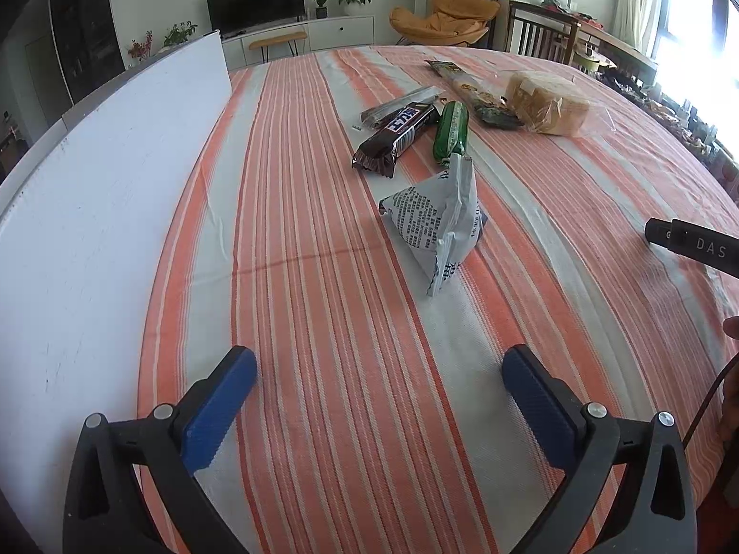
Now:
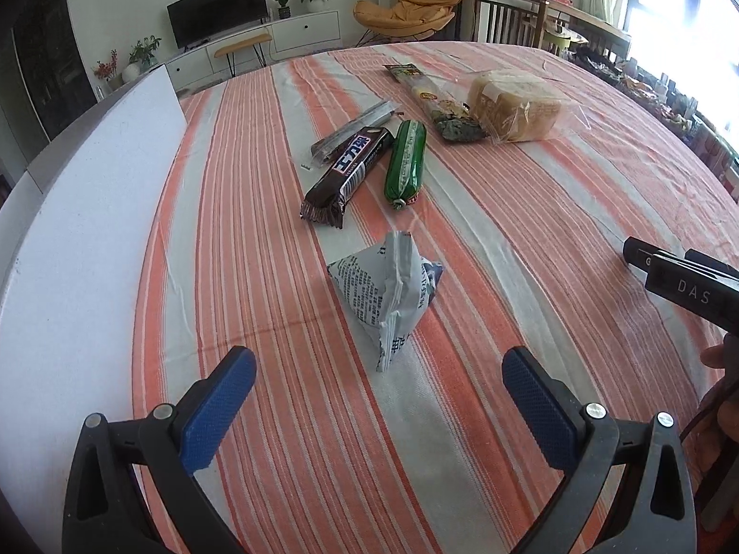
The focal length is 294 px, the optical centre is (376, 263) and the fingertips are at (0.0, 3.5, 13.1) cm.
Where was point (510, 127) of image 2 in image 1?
[544, 116]
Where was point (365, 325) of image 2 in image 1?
[418, 251]
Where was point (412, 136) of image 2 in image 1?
[458, 112]
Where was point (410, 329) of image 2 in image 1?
[460, 259]
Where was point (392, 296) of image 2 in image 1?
[451, 215]
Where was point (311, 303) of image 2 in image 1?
[359, 236]
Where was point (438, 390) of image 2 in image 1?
[484, 323]
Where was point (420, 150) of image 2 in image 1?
[465, 124]
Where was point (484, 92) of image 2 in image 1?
[521, 86]
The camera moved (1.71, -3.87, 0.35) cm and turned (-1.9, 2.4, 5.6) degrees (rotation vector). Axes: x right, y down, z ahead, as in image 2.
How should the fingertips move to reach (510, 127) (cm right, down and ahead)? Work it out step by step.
Match in image 1: (544, 116)
Lens distortion: too large to triangulate
Depth by eye ≈ 20.2 cm
Right of the camera ≈ 10.9 cm
Down from the camera ≈ -11.1 cm
Offset = (right, down, depth) − fingertips = (10.9, -11.1, 20.2) − (0.0, 3.5, 13.1) = (10.9, -14.6, 7.1) cm
Is that point where the fingertips would close? no
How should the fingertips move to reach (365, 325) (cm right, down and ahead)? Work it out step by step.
Match in image 1: (418, 251)
Lens distortion: small
With the camera's turn undone = (418, 251) rotated by (1.9, -2.4, -5.6) degrees = (404, 238)
Parallax in y = 238 − 325 = -87 px
Pixels from centre = 238 − 263 = -25 px
Depth = (focal length × move down − pixels from centre × move ahead) / parallax = (294 × (-3.87) − (-25) × 0.35) / (-87) = (-1137.78 − (-8.75)) / (-87) = -1129.03 / (-87) = 13.0 cm
Right of the camera = (x − centre x) × depth / focal length = (365 − 376) × 13.0 / 294 = -0.5 cm
Down from the camera = (y − centre y) × depth / focal length = (325 − 263) × 13.0 / 294 = 2.7 cm
Offset = (right, down, depth) − fingertips = (-0.5, 2.7, 13.0) − (0.0, 3.5, 13.1) = (-0.5, -0.8, -0.1) cm
Is that point where the fingertips would close? yes
